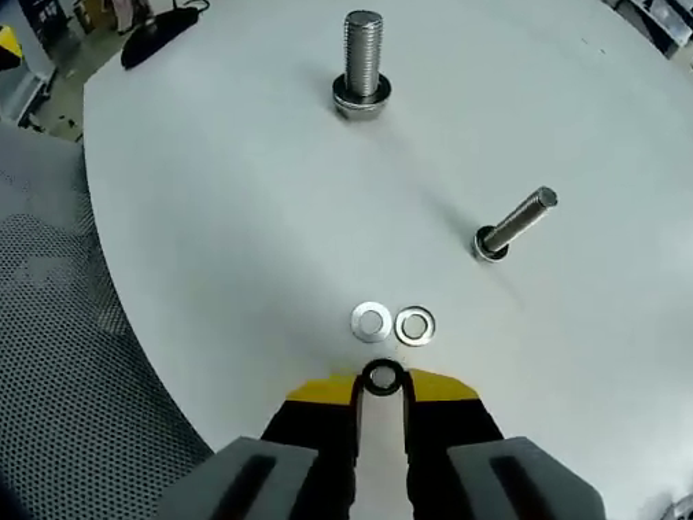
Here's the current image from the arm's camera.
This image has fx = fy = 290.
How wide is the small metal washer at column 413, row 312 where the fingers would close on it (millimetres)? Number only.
19
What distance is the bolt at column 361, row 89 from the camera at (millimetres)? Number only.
147
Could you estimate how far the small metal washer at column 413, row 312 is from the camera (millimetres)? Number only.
132
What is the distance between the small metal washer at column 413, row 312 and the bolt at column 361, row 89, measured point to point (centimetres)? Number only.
12.3
